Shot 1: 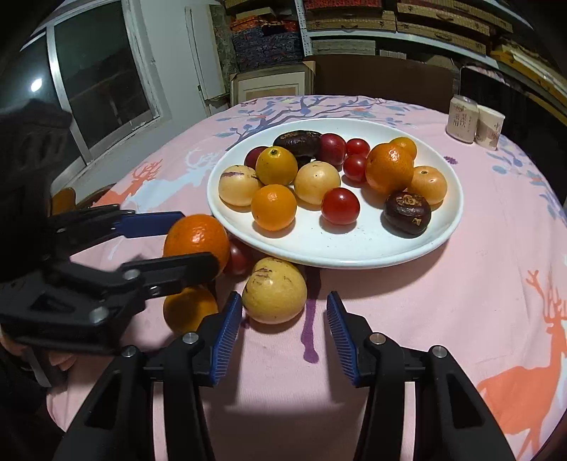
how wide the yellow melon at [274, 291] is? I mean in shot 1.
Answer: 0.037 m
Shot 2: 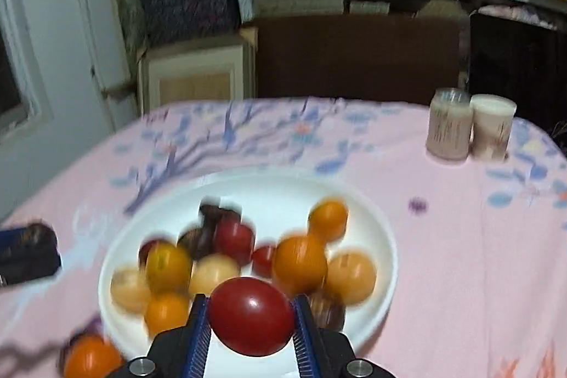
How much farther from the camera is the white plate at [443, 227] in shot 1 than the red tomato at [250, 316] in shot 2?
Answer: 0.026 m
